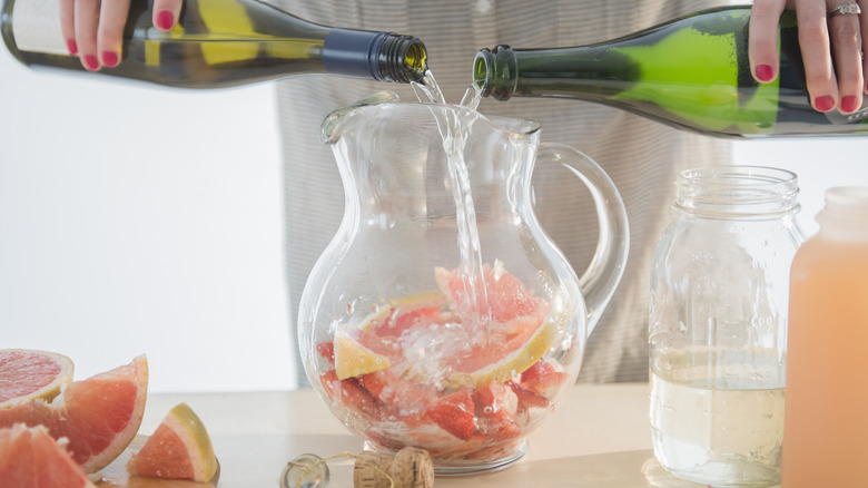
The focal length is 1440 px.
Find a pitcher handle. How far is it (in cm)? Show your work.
Pixel: (610, 227)
Endpoints: (579, 152), (592, 330)
Size in the image = √((592 − 579)² + (330 − 152)²) = 178 px
True size ≈ 11.0 cm
Distance from the camera = focal length × true size ÷ size in the image = 1440 × 11.0 ÷ 178 = 89.0 cm
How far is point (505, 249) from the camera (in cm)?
84.4
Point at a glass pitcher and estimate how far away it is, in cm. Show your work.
Pixel: (449, 284)
Endpoints: (449, 107), (449, 471)
Size in the image = 471 − 107 = 364 px
True size ≈ 21.0 cm
Distance from the camera = focal length × true size ÷ size in the image = 1440 × 21.0 ÷ 364 = 83.1 cm
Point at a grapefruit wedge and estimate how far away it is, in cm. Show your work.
Pixel: (502, 329)
Endpoints: (483, 267), (514, 376)
Size in the image = √((514 − 483)² + (376 − 267)²) = 113 px
True size ≈ 6.4 cm
Distance from the camera = focal length × true size ÷ size in the image = 1440 × 6.4 ÷ 113 = 81.6 cm
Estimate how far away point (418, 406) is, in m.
0.814
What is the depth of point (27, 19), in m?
0.984
